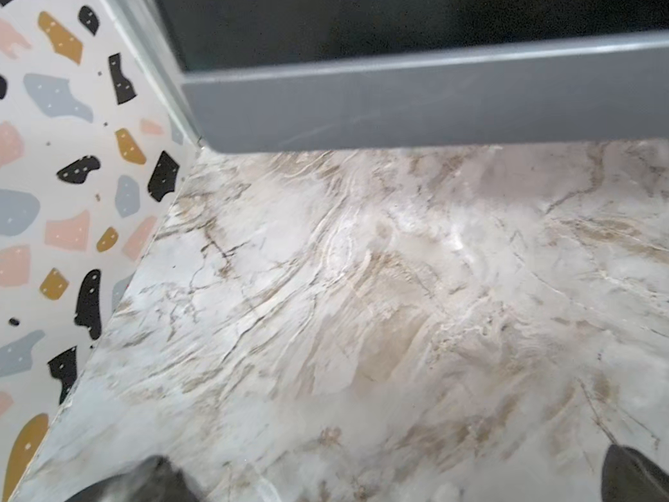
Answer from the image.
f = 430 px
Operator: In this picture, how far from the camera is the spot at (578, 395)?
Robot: Approx. 218 millimetres
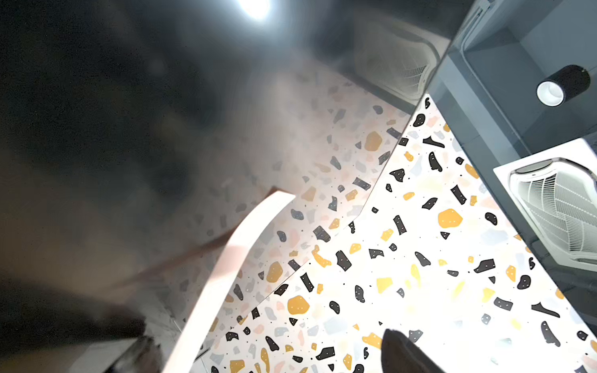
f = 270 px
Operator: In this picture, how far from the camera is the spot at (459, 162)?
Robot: Approx. 816 millimetres
